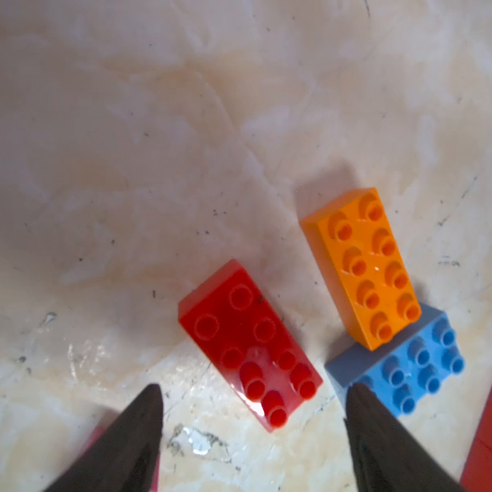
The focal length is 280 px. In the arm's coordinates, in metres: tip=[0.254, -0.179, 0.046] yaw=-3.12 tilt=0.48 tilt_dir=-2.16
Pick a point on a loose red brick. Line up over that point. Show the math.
Loose red brick: pixel (249, 345)
Going straight down, the gripper lands at: (241, 377)
Gap right in the image ≈ 0.004 m
Gap up in the image ≈ 0.010 m
Image right, in the arm's axes = (cos(yaw), sin(yaw)) = (cos(-3.12), sin(-3.12)) = (-1.000, -0.022)
Image up, in the arm's axes = (-sin(yaw), cos(yaw)) = (0.022, -1.000)
Move = gap right × image right + gap up × image up = 0.004 × (-1.000, -0.022) + 0.010 × (0.022, -1.000) = (-0.004, -0.010) m
New position = tip + move = (0.254, -0.179) + (-0.004, -0.010) = (0.250, -0.189) m
Distance to move = √((-0.004)² + (-0.010)²) = 0.011 m
Lined up before the move (within 0.02 m)? 0.011 < 0.02, so yes
